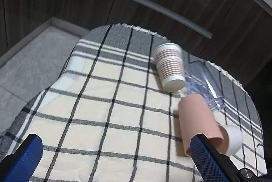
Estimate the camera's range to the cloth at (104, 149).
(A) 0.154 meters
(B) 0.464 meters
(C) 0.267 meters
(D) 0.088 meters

C

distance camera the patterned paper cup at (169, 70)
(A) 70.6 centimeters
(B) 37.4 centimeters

B

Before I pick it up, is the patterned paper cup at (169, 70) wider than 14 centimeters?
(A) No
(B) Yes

A

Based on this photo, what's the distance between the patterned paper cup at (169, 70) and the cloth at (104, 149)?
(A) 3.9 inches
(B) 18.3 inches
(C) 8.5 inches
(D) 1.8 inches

C

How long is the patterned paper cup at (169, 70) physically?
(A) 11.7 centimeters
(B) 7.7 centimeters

A

